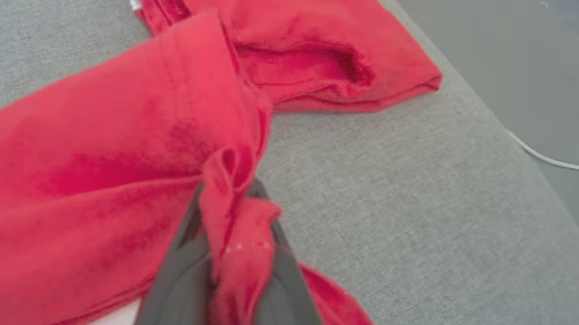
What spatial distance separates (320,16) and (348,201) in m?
0.10

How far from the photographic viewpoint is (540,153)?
730mm

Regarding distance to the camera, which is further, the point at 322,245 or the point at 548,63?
the point at 548,63

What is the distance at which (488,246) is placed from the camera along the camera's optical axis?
214mm

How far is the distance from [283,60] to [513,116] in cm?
69.3

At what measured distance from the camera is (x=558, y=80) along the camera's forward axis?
2.730 ft

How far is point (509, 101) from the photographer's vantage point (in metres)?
0.78

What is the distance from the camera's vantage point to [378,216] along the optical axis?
0.21 m

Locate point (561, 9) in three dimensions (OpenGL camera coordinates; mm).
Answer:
(610, 345, -953)

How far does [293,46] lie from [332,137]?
0.176 feet

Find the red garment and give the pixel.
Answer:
(36, 179)

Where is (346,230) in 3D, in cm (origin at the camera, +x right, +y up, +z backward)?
(2.8, -3.4, -19.7)

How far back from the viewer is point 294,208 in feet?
0.64

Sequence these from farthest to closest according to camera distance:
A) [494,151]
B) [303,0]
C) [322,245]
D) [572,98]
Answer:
[572,98] → [494,151] → [303,0] → [322,245]

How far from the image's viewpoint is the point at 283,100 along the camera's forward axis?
19.9cm

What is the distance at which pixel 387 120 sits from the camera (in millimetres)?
238

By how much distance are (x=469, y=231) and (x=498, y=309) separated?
4.0 cm

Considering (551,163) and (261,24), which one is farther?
(551,163)
